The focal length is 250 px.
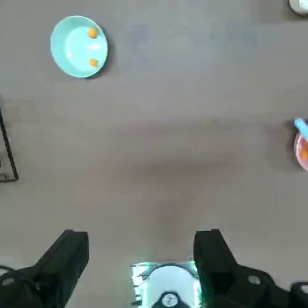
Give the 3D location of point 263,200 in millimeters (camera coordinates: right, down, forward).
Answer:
(293, 124, 652)

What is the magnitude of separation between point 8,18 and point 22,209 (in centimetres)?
48.0

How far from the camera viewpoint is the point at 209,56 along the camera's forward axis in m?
0.552

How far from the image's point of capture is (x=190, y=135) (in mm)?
610

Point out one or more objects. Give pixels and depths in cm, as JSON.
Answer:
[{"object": "green bowl", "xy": [71, 54], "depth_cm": 56.2}]

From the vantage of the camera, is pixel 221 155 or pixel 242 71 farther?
pixel 221 155

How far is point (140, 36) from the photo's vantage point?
0.548 m

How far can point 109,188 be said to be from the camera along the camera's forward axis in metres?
0.665

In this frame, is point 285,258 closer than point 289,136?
No

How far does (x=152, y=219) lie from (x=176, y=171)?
15.6 centimetres

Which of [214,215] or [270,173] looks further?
[214,215]

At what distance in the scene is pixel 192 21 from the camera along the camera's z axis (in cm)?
53.3

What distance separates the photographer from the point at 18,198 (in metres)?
0.689

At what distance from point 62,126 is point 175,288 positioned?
1.686ft

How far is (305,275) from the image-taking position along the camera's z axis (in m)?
0.718

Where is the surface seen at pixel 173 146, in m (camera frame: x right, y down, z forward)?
(0.049, -0.018, 0.620)

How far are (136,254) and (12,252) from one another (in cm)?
37.6

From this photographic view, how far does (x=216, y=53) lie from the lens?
550 millimetres
